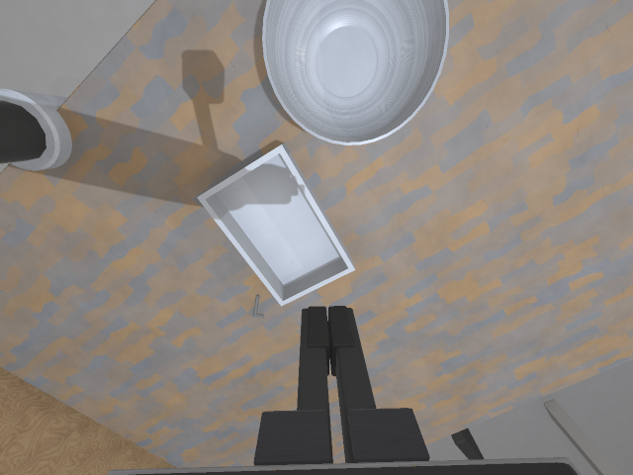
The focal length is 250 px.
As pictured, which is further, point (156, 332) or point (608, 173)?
point (156, 332)

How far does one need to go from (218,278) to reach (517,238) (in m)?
0.472

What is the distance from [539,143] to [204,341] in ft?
1.970

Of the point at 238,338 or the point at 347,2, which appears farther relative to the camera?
the point at 238,338

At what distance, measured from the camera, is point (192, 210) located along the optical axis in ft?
1.179

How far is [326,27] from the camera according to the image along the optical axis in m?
0.277

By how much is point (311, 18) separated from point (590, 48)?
1.074ft

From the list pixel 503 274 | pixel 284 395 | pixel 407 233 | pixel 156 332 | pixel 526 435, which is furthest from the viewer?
pixel 526 435

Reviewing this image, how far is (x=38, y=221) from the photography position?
0.361m

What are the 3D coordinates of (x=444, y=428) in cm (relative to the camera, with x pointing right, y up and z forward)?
(29.0, -43.4, 57.2)

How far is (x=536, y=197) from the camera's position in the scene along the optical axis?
36.3cm

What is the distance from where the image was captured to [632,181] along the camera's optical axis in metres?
0.358

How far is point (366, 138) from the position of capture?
275mm

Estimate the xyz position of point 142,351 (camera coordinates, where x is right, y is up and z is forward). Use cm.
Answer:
(-31.7, -20.9, 46.1)

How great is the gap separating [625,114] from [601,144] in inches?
1.56

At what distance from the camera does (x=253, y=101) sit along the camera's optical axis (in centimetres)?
30.8

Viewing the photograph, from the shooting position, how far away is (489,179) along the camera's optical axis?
0.352 meters
